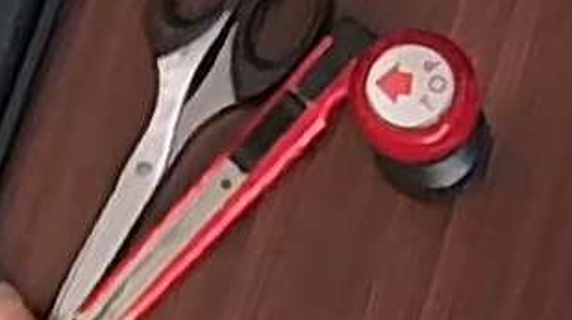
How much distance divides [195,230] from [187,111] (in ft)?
0.133

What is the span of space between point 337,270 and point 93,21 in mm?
120

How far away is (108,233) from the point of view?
423mm

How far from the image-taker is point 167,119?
1.404 feet

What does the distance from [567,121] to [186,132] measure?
0.409ft

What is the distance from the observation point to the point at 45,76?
17.41 inches

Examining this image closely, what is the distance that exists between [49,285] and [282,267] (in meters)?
0.079

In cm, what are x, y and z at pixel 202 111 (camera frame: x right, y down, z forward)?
(-2.7, -1.6, 42.6)

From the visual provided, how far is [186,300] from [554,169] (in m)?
0.125

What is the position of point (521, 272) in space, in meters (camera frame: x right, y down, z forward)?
(0.075, 0.036, 0.403)

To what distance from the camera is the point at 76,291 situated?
42.4 centimetres

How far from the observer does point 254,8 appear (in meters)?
0.432

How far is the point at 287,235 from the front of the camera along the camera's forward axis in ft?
1.354

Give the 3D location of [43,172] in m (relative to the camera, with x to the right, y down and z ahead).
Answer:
(-0.080, 0.004, 0.437)

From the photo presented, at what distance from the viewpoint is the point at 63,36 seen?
1.454 ft

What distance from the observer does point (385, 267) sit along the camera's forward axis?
0.408 meters

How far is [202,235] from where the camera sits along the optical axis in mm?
415

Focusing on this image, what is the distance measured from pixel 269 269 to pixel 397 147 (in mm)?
84
